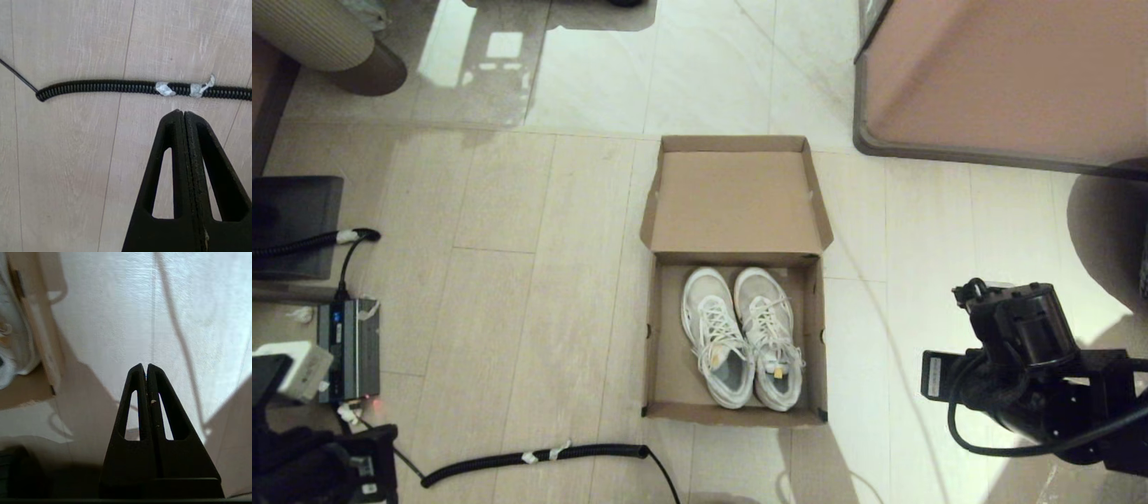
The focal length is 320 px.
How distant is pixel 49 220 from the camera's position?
829 mm

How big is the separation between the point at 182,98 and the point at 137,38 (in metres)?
0.126

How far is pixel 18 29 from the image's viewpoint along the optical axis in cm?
59.3

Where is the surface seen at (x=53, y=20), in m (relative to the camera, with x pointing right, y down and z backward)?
(-0.122, -0.178, -0.565)

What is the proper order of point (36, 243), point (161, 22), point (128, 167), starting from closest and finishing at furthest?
point (161, 22) → point (128, 167) → point (36, 243)

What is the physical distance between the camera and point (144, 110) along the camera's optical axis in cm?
59.7

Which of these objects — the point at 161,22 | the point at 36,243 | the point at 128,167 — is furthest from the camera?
the point at 36,243

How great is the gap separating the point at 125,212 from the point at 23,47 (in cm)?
39.9

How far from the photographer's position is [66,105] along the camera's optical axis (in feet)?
2.104

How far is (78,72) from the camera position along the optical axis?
0.600 metres

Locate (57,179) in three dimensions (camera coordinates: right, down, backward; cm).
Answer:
(-15.6, 12.0, -74.8)

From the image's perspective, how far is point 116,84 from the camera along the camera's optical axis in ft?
1.876

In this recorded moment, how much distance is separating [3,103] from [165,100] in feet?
1.102

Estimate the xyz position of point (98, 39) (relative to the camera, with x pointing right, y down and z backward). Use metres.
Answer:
(-0.047, -0.146, -0.559)

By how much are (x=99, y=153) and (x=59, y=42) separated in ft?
0.757

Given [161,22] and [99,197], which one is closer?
[161,22]

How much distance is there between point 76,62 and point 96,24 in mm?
81

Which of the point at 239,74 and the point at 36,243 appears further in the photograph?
the point at 36,243

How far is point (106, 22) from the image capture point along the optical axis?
54.1cm

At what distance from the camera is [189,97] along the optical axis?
55.9 centimetres

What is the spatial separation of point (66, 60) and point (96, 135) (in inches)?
6.13

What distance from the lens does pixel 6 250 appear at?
951 mm

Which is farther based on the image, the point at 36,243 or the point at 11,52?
the point at 36,243
